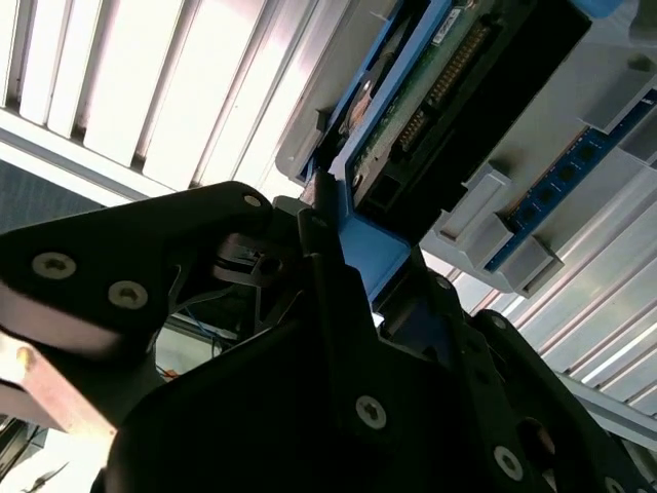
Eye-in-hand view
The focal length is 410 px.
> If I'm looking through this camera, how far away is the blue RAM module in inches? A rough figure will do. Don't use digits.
Nine inches
